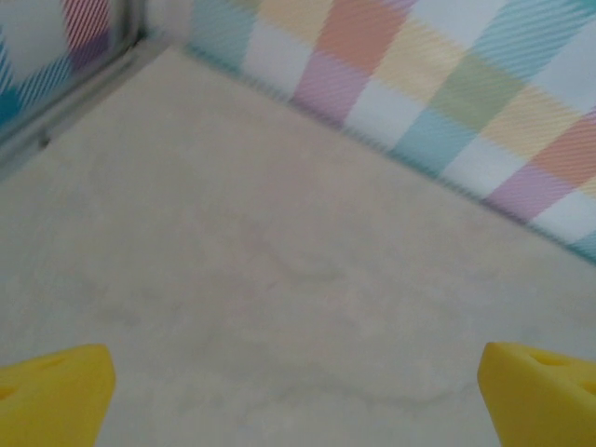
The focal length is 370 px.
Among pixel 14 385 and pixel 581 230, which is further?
pixel 581 230

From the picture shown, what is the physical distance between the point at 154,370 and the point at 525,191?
57.2 cm

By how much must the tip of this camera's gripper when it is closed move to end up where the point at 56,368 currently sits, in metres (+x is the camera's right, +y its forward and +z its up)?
(-0.050, -0.017, 0.005)

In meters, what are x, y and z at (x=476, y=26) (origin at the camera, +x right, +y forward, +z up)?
(0.216, 0.426, 0.234)

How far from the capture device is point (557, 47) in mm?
419

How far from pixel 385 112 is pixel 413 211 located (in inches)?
6.08

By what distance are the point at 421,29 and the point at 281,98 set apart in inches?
8.34

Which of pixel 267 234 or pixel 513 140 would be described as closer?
pixel 267 234

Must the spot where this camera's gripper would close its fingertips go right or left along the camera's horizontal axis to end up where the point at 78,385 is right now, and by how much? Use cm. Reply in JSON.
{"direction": "left", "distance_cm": 4.8}

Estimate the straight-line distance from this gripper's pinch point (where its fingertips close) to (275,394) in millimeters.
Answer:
230

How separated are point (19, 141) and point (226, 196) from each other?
0.217 m

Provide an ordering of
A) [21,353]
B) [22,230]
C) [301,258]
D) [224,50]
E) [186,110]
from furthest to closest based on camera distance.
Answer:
[224,50]
[186,110]
[301,258]
[22,230]
[21,353]

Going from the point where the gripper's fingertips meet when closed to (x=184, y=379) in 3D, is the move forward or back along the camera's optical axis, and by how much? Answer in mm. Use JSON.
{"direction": "forward", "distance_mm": 187}

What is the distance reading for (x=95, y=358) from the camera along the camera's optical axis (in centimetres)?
8.6

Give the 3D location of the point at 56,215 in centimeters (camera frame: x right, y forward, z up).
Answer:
(-20.5, 31.5, 0.8)

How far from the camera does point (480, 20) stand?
42.1 centimetres

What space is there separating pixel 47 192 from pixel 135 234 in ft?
0.281

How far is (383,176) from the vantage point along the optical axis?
1.687ft

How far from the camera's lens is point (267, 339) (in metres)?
0.322

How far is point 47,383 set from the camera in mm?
70

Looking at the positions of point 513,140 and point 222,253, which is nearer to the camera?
point 222,253

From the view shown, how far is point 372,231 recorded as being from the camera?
0.444 m

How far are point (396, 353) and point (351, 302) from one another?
0.065 meters

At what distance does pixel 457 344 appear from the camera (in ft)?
1.293

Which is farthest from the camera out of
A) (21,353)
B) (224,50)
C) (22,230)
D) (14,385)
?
(224,50)

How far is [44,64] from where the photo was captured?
1.370 feet

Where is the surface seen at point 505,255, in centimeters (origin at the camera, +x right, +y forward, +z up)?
(30.0, 51.3, -4.4)
